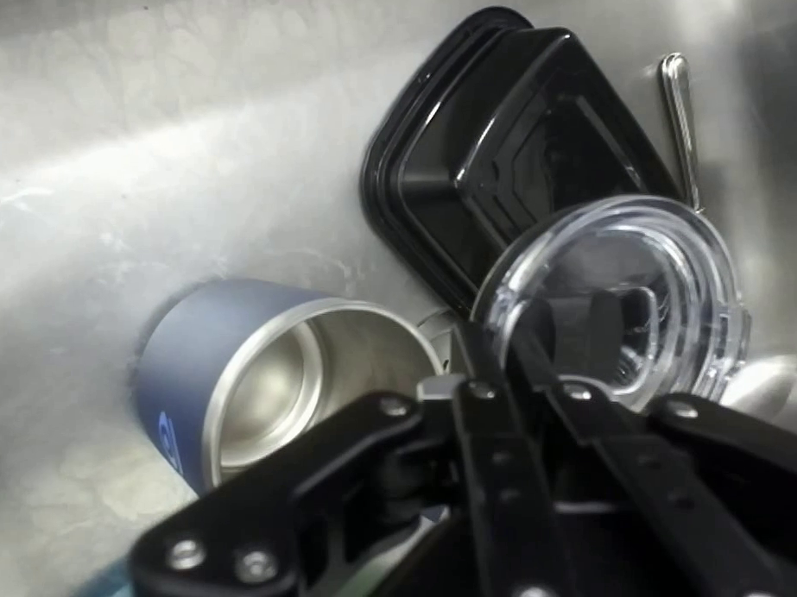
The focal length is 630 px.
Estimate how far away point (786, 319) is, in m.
0.47
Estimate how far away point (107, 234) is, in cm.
25.6
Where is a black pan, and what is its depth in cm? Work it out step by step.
Location: (547, 131)
Edges: (378, 235), (610, 86)
Size in the image = √((610 − 378)² + (235 − 86)²) = 276 px
Physical size ≈ 14.1 cm
Distance from the camera = focal length × physical size / size in the image = 630 × 14.1 / 276 = 32.2 cm
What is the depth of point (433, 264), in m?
0.34
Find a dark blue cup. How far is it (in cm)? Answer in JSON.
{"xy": [185, 347], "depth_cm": 22.9}
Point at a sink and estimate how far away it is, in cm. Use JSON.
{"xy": [22, 191], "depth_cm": 23.9}
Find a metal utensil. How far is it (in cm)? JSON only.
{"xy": [679, 115], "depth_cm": 42.6}
